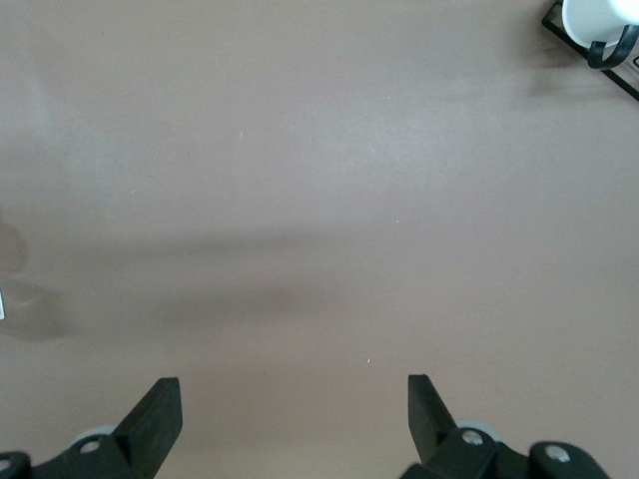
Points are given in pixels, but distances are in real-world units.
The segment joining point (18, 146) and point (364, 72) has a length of 53.6 centimeters.
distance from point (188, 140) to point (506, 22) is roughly 48.8 centimeters
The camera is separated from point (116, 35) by 55.8 centimeters.
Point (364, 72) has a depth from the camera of 55.5 centimeters.
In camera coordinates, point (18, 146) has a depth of 58.6 centimeters.
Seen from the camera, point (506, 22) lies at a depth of 53.9 centimeters.
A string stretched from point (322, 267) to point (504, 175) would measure 30.5 centimeters.
